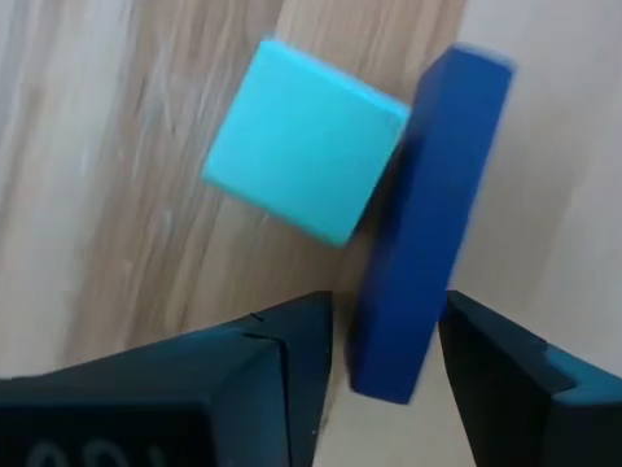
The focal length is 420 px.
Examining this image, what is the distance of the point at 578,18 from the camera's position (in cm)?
10.3

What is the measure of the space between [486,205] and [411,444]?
7.0 centimetres

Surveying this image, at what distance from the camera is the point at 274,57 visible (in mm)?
78

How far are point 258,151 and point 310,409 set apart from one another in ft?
0.162

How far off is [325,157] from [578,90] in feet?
0.249

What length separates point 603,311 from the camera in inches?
4.36

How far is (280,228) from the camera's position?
4.37 inches

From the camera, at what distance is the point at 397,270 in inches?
3.29

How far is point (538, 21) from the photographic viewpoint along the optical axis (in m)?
0.103

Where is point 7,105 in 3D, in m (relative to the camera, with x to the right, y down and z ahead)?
(-0.074, -0.031, 0.110)

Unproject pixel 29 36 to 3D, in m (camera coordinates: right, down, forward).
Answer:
(-0.068, -0.048, 0.108)

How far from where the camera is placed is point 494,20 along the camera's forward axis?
0.103 metres

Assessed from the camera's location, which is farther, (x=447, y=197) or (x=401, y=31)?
(x=401, y=31)

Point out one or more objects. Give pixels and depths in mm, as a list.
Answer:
- teal cube (305, 143): 80 mm
- blue bar (428, 299): 84 mm

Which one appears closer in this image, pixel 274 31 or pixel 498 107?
pixel 498 107

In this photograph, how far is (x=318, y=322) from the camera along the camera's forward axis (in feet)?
0.285

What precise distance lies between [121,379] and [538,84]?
113 millimetres

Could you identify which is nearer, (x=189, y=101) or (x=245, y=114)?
(x=245, y=114)
